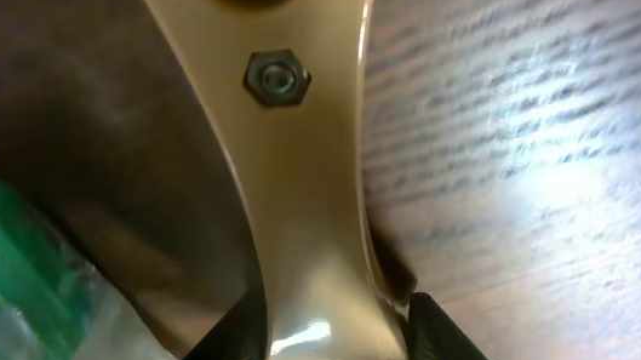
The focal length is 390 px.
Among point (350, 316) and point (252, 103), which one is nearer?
point (252, 103)

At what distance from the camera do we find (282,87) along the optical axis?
5.9cm

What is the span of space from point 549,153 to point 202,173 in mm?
64

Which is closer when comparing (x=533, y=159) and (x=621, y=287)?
(x=533, y=159)

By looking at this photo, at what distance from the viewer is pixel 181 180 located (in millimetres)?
73

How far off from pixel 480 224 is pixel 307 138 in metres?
0.04

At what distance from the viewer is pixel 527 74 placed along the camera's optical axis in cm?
6.2

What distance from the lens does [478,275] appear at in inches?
3.67

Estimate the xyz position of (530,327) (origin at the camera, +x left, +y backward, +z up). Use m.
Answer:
(-0.058, -0.107, -0.041)

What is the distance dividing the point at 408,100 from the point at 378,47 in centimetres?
1.1

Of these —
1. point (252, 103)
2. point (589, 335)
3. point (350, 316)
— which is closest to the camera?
point (252, 103)

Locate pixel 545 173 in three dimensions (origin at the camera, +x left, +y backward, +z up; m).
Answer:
(-0.044, -0.074, 0.001)

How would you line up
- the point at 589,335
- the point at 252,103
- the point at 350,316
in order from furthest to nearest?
the point at 589,335
the point at 350,316
the point at 252,103

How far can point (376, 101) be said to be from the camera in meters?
0.07

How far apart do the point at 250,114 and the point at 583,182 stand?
66 millimetres

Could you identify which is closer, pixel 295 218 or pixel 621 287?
pixel 295 218

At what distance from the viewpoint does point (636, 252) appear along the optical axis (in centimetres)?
8.9

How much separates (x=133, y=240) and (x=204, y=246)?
14 mm

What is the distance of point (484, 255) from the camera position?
89mm

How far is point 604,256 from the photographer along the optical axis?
0.09 m

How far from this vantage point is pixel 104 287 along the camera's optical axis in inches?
3.42

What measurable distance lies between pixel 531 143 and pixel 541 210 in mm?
18

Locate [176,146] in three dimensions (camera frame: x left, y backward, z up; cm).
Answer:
(2.5, -6.8, 0.6)
